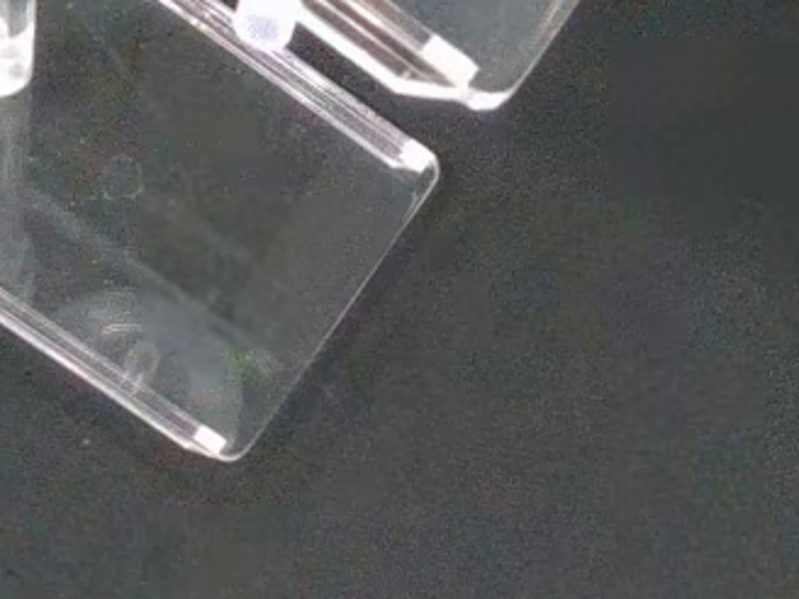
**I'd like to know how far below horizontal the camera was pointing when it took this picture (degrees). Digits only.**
68

